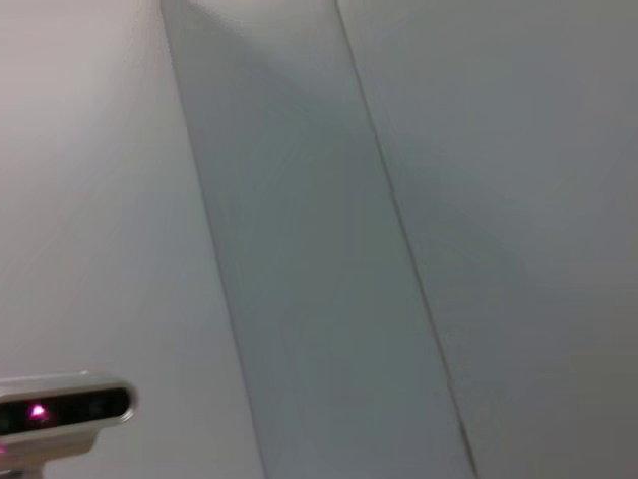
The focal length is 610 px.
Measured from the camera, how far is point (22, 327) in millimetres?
842

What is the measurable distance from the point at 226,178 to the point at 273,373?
1.047ft

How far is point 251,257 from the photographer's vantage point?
3.103 feet

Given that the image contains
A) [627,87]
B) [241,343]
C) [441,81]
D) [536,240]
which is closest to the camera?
[627,87]

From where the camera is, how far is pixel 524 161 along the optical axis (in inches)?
22.73

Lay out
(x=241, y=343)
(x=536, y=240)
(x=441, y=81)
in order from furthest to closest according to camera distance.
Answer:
(x=241, y=343), (x=441, y=81), (x=536, y=240)

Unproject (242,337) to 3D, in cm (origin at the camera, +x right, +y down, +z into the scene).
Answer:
(-12.2, 15.5, 97.8)

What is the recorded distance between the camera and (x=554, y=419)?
0.57 metres

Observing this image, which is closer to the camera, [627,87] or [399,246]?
[627,87]

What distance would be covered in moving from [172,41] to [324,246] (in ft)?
1.79

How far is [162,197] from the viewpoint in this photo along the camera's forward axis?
1.01m

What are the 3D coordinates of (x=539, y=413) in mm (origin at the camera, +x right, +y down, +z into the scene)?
(206, 162, 577)

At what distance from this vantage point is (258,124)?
0.91 m

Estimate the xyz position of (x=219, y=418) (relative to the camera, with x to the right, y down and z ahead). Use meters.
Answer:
(-0.150, 0.272, 0.939)

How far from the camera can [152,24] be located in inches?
43.72

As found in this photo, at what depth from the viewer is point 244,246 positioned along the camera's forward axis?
96.0cm

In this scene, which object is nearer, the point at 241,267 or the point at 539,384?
the point at 539,384

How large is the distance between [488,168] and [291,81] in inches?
13.68

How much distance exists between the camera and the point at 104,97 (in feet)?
3.32

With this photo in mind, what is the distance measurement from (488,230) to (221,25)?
588 mm

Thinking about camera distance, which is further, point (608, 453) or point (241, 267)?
point (241, 267)

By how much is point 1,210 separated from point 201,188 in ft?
1.01

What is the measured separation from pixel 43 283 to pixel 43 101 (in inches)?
11.32
